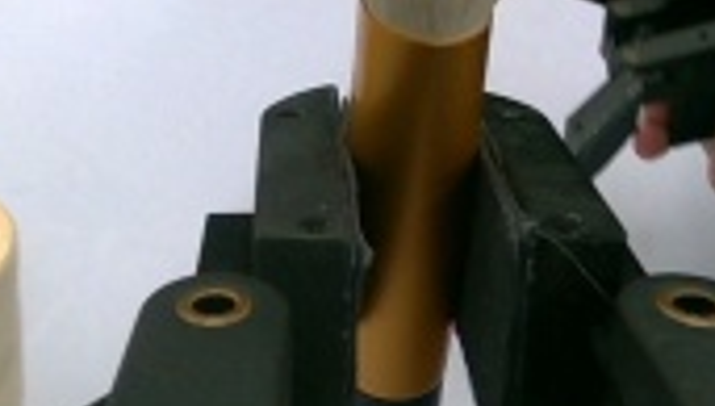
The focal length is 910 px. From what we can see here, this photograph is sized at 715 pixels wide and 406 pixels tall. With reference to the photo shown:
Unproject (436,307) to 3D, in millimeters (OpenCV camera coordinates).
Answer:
(9, 12, 104)

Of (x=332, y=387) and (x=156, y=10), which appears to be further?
(x=156, y=10)

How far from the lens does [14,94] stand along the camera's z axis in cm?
40.7

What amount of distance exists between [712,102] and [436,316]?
23.4cm

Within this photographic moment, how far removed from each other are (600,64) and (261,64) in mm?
201

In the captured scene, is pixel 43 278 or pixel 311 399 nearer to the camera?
pixel 311 399

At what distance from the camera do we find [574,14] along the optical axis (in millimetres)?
563

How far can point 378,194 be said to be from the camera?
9.8 cm

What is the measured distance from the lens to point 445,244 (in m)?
0.100

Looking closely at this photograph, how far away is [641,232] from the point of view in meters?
0.436

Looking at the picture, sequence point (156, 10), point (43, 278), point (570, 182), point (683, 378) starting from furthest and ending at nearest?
point (156, 10)
point (43, 278)
point (570, 182)
point (683, 378)

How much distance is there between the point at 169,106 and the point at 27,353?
5.81 inches

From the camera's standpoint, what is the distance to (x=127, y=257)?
0.358 m

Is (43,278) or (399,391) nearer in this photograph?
(399,391)

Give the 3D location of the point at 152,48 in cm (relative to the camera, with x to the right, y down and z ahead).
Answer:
(-10.4, -7.9, 45.3)

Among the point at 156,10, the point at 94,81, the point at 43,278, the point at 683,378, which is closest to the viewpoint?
the point at 683,378

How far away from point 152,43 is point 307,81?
8.1 centimetres

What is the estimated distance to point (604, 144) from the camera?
267 mm

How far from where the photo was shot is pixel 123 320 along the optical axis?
0.337 metres

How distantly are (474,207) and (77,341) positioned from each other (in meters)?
0.261

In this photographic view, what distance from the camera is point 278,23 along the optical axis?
1.605 feet

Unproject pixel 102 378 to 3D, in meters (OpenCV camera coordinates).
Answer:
(-0.090, 0.062, 0.319)

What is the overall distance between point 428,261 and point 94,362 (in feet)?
0.817
